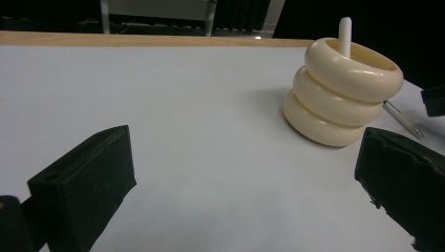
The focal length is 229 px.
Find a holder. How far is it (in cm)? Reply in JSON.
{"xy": [340, 99], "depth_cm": 23.1}
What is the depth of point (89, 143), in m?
0.071
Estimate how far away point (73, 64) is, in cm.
28.3
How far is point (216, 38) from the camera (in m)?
0.525
